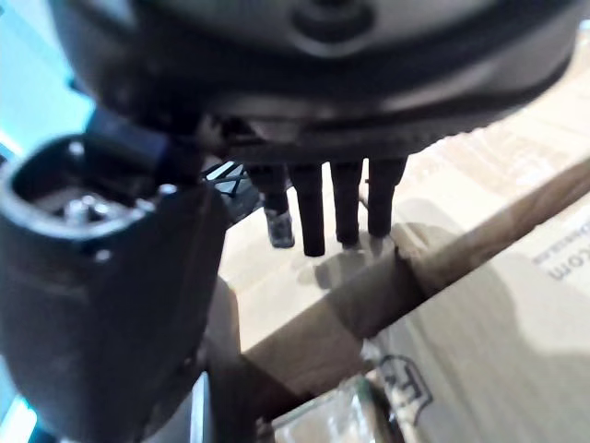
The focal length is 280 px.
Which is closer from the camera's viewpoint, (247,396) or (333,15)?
(333,15)

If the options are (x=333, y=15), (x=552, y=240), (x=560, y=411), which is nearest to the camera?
(x=333, y=15)

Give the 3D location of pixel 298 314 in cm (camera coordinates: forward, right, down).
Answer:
(16.3, -0.2, 5.1)

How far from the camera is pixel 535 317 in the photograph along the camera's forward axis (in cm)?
11.9

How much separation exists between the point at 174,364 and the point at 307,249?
0.325ft

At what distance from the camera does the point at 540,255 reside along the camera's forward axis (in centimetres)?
13.3

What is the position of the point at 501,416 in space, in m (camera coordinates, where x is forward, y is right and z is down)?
(0.106, 0.076, 0.073)

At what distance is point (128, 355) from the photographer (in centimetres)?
5.2

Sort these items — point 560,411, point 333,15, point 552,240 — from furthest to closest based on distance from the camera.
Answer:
1. point 552,240
2. point 560,411
3. point 333,15

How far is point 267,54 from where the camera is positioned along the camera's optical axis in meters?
0.044

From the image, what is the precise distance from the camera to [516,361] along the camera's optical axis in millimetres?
114

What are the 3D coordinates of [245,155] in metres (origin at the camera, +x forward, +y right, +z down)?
(0.063, -0.013, -0.016)

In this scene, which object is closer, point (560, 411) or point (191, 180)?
point (191, 180)

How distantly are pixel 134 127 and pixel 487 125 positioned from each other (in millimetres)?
71

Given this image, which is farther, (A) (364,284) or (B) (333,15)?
(A) (364,284)

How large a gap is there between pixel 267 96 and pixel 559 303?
0.146m

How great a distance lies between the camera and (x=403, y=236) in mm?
165

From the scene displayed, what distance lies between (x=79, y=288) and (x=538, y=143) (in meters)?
0.219

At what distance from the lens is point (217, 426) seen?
0.113 m

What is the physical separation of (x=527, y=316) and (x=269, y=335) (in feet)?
0.420

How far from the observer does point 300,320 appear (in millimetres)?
164

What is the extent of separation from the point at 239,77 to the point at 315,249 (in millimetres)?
119

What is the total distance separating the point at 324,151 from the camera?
0.213ft
